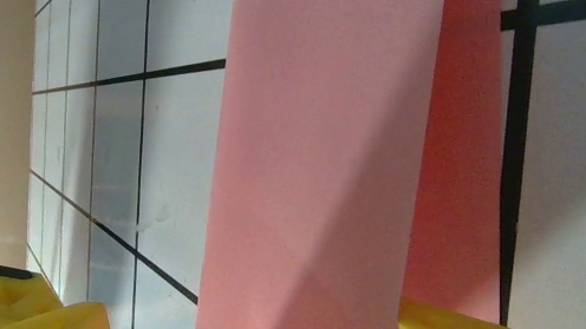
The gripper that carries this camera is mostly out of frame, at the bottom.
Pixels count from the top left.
forward gap from the jaw tips along the gripper's pointing direction to the pink paper located at (333, 40):
0.06 m
gripper line to the pink paper located at (333, 40), vertical (wrist cam):
0.04 m up
sideways offset of the pink paper located at (333, 40) from fingertips:
0.03 m to the right
